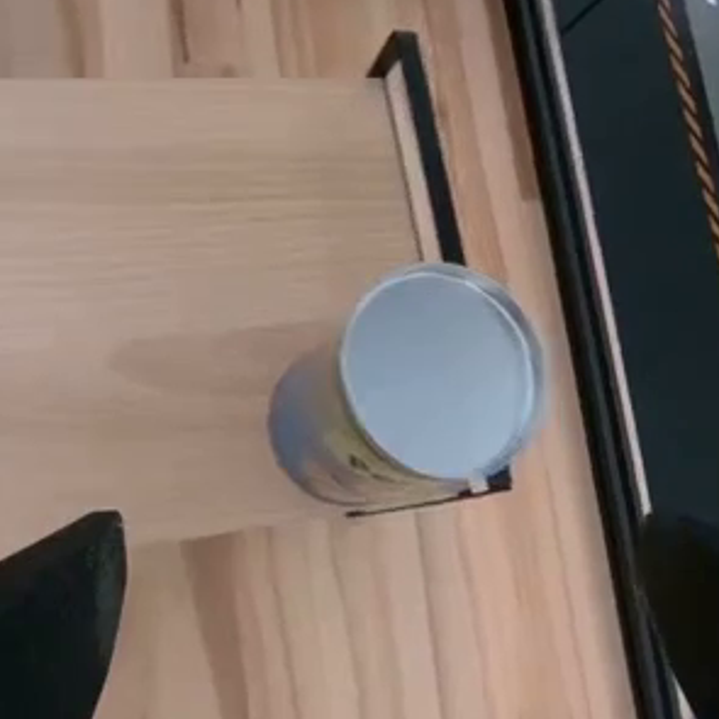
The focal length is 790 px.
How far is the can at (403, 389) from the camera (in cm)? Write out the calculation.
True span ≈ 6.2 cm
Edges: (344, 328), (488, 477)
Apparent span = √((488 − 344)² + (477 − 328)²) = 207 px
Distance = focal length × true span ÷ apparent span = 790 × 6.2 ÷ 207 = 23.7 cm
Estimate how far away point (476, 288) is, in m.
0.250
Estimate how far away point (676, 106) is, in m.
1.739
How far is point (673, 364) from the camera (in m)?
1.595
